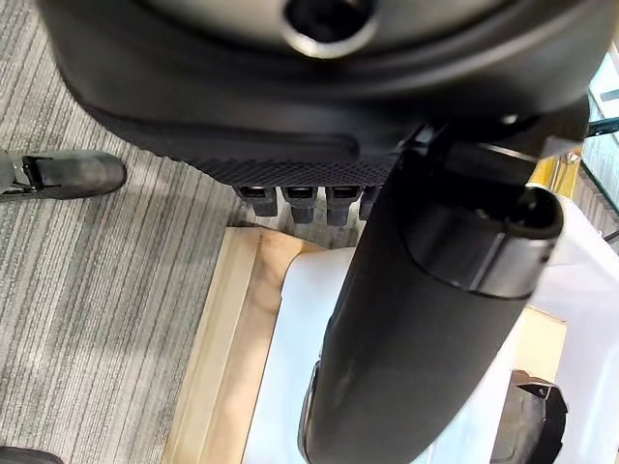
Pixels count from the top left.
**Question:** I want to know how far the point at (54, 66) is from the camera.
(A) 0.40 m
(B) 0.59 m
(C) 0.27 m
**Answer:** (A)

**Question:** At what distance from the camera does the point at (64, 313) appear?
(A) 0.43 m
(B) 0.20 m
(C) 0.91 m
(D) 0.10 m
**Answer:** (A)

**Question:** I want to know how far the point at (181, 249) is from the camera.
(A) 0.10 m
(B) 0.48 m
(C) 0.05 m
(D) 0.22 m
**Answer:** (B)

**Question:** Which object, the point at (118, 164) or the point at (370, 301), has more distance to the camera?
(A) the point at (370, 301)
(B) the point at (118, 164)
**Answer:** (B)

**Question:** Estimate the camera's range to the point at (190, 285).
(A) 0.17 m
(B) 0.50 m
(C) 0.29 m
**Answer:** (B)

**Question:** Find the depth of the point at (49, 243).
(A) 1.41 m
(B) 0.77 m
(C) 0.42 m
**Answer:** (C)

